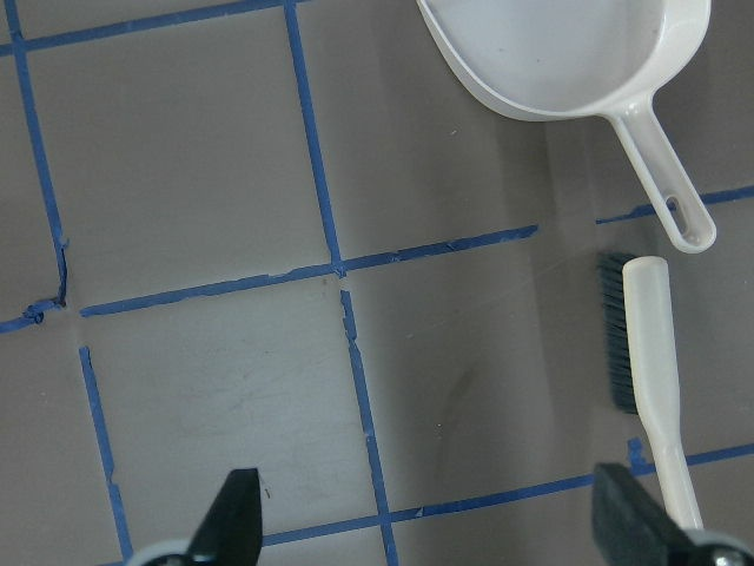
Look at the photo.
Question: Check the distance from my fingertips to the handle seen at column 668, row 188. [inches]
Answer: 14.2

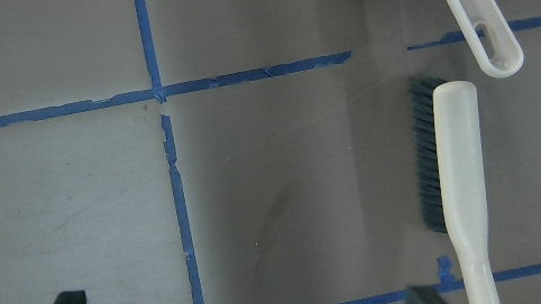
Question: Check the distance from my fingertips to the handle seen at column 498, row 57. [inches]
Answer: 14.0

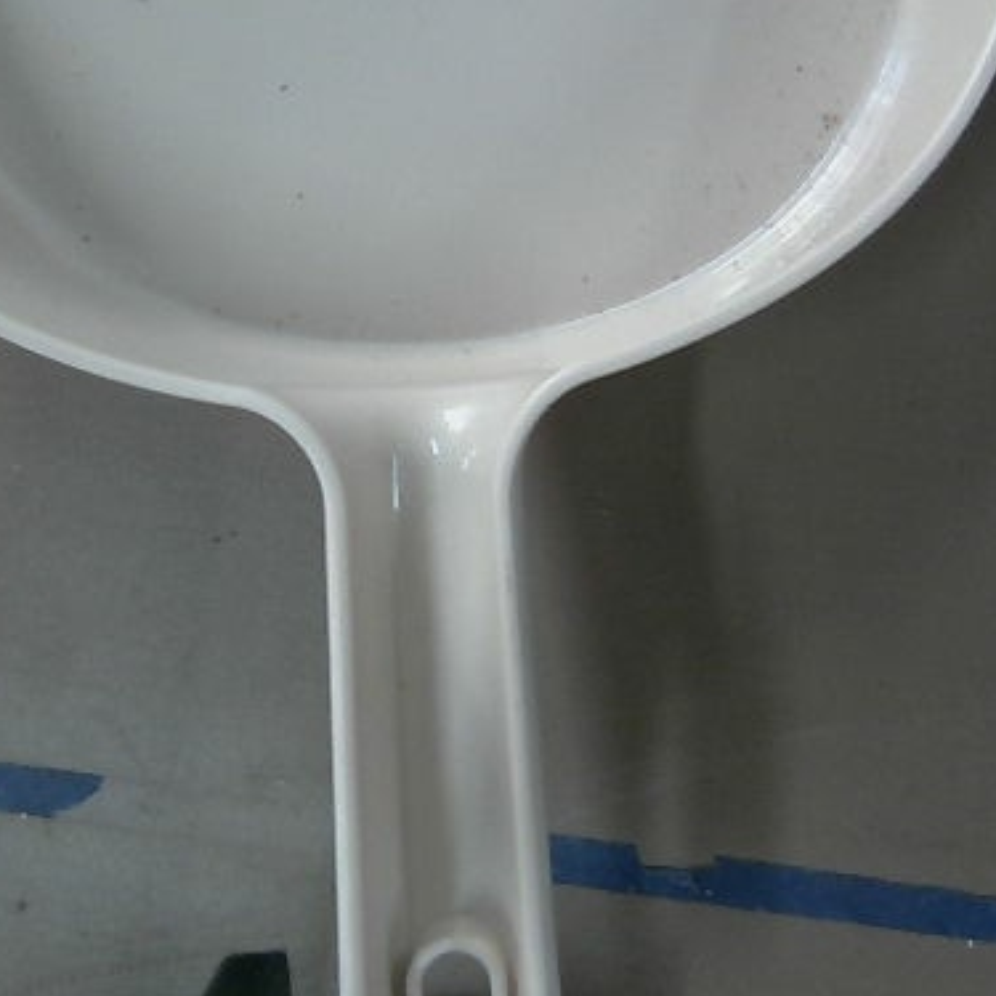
Question: Check the distance from my fingertips to the handle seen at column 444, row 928. [inches]
Answer: 1.4

